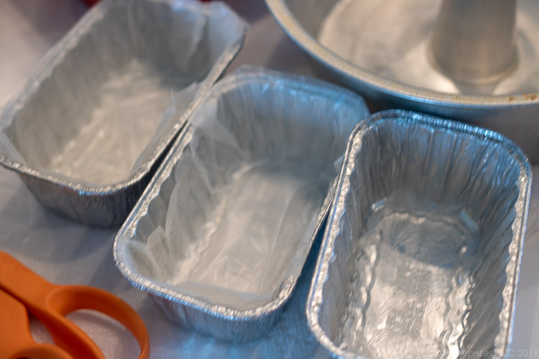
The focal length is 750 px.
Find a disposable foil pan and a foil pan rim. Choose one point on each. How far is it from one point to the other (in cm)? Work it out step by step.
Disposable foil pan: at (239, 202), depth: about 43.4 cm
Foil pan rim: at (164, 176), depth: about 38.8 cm
Gap across the image: about 4.0 cm
Depth gap = 43.4 - 38.8 = 4.6 cm
Straight-line distance = sqrt(gap across the image^2 + depth gap^2) = sqrt(4.0^2 + 4.6^2) = 6.1 cm
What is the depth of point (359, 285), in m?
0.392
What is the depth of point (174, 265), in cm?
40.2
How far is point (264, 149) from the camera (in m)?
0.450
